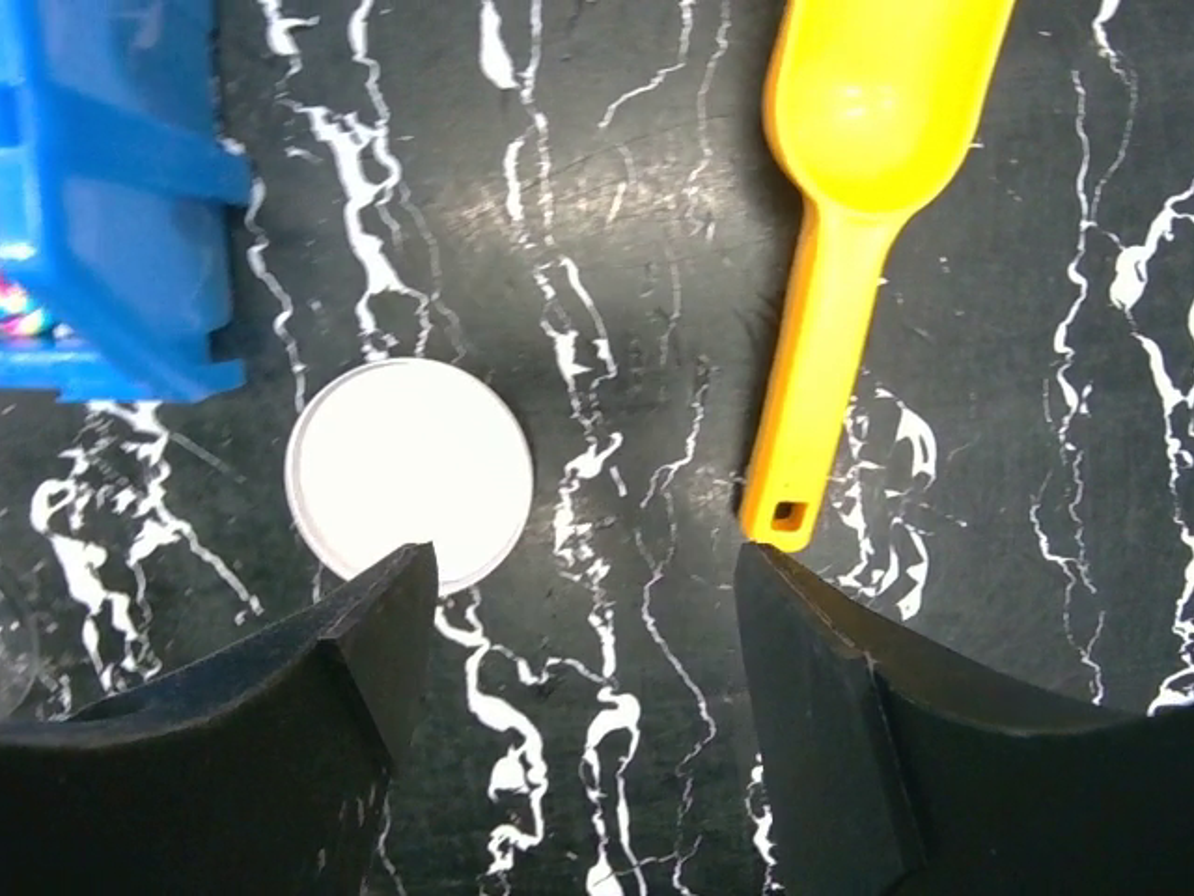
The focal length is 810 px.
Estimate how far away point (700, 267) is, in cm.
27.5
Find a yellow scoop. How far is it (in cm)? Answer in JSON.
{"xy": [881, 66], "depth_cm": 22.9}
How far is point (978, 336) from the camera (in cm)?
27.9
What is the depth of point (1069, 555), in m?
0.295
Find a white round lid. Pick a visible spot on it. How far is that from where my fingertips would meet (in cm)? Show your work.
Where the fingertips would meet: pixel (584, 560), depth: about 14.9 cm
White round lid: pixel (409, 462), depth: about 28.5 cm
Forward = object depth - fingertip depth = 28.5 - 14.9 = 13.6 cm
Right of the fingertips: about -6.3 cm
Down from the fingertips: about -1.7 cm
Distance = sqrt(forward^2 + right^2 + down^2) = sqrt(13.6^2 + (-6.3)^2 + (-1.7)^2) = 15.1 cm
